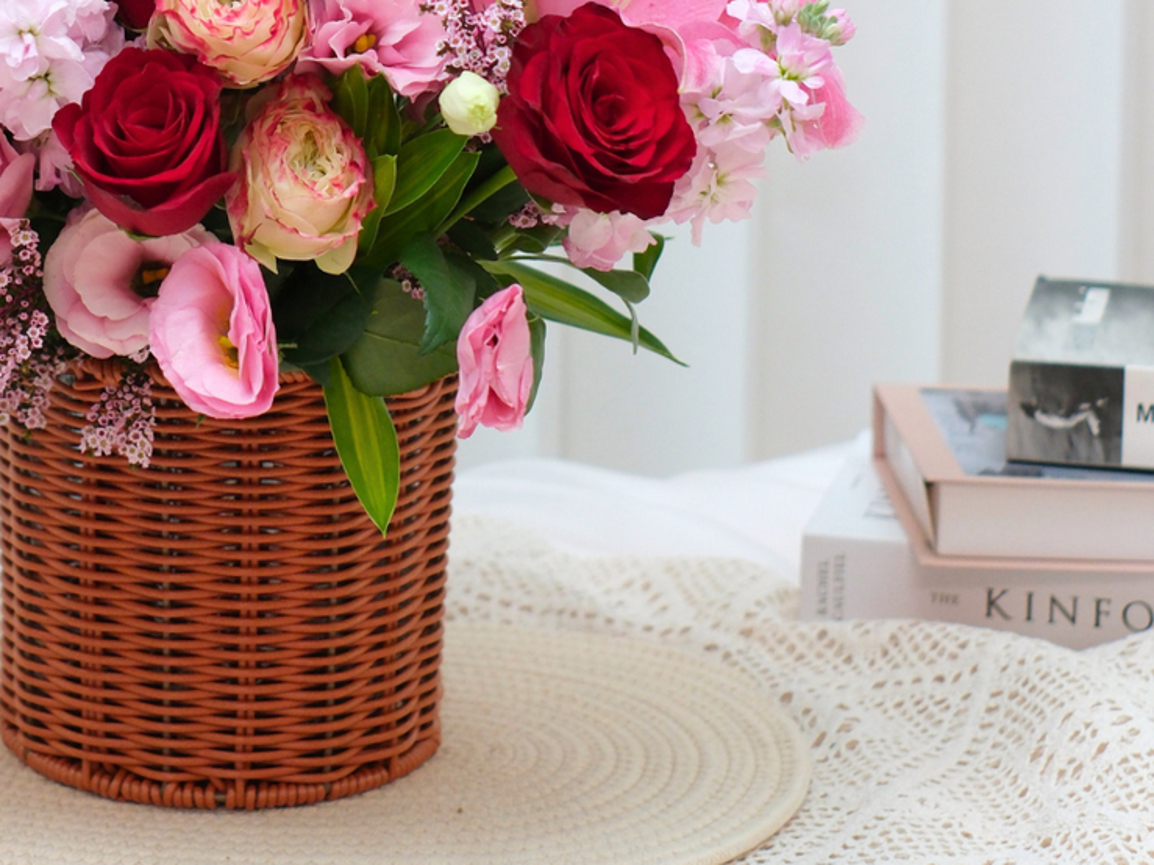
sensor-to-peach ranunculus at [300, 181] distance ... 39.4in
measured distance the peach ranunculus at [300, 181] to the wicker basket at [220, 603] ... 7.7in
estimated depth of the wicker basket at [220, 603] ... 44.1in
